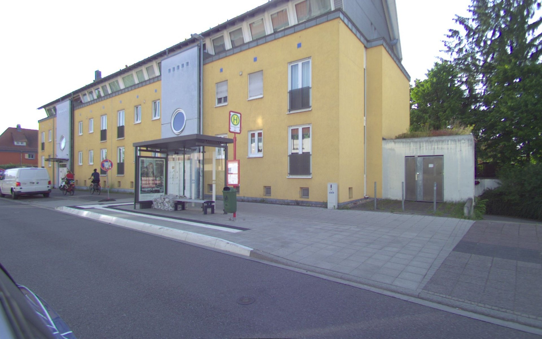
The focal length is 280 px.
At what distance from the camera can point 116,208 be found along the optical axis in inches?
459

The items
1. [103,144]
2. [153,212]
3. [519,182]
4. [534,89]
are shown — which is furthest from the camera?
[103,144]

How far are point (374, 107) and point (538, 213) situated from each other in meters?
12.8

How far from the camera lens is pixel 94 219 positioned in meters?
9.59

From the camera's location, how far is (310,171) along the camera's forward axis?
11.9m

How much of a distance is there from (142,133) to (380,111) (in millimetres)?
15675

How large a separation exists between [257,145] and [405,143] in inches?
270

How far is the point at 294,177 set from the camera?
482 inches

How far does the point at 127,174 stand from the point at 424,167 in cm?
1952

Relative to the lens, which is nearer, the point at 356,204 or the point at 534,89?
the point at 356,204

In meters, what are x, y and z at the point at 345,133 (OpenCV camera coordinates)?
(3.26, -1.39, 11.57)

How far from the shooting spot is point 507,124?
1921 centimetres

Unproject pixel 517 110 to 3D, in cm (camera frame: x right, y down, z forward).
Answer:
(1740, -388, 1952)

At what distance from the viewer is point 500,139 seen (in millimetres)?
20712

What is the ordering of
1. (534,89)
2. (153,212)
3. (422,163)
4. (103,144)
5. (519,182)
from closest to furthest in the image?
(153,212) < (422,163) < (519,182) < (534,89) < (103,144)

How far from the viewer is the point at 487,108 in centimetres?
2332

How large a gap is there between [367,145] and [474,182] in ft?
15.0

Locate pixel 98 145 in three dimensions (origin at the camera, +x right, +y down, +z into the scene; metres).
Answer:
(-14.55, -1.98, 24.30)

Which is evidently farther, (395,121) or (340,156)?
(395,121)

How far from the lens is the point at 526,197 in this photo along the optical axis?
18.4m

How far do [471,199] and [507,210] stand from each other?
1136 centimetres

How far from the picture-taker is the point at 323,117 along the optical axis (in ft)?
37.7
